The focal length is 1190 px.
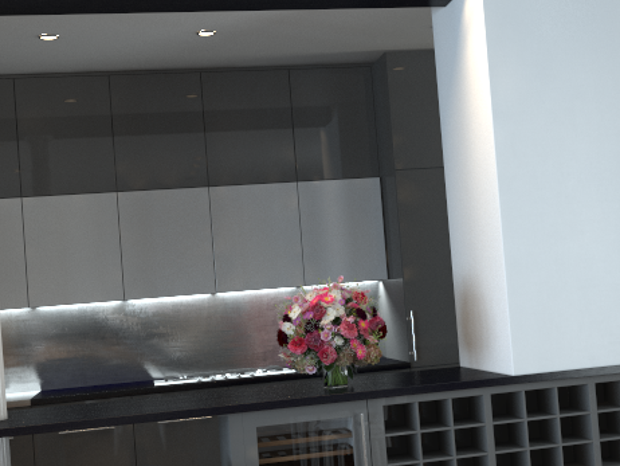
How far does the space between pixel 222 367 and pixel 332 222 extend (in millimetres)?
1287

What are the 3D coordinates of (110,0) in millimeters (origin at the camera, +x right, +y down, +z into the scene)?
(-953, -1122, 5901)

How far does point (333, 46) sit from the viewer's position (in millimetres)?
7760

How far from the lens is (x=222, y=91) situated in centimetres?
822

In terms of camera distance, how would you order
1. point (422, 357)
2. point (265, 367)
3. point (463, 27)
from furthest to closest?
point (265, 367)
point (422, 357)
point (463, 27)

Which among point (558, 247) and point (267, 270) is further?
point (267, 270)

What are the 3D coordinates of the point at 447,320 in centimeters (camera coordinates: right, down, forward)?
(92, 58, 791)

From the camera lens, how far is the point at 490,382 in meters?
5.60

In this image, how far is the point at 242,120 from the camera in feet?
27.0

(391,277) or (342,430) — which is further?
(391,277)

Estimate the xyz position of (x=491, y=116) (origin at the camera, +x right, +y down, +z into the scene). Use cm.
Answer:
(88, -56, 569)

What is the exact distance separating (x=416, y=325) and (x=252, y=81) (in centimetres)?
202

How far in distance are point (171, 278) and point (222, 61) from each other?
1487 mm

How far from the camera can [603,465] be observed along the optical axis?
5773 millimetres

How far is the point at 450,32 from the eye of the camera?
6.34 m

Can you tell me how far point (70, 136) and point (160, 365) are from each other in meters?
1.68

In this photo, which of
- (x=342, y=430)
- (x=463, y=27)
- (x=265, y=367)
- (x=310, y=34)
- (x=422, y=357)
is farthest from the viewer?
(x=265, y=367)

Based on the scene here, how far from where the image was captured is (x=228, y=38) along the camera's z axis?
24.1 ft

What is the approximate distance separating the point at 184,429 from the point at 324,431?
2.29 meters

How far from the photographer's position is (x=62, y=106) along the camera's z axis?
318 inches

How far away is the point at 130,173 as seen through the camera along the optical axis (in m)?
8.11

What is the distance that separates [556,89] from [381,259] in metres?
2.80
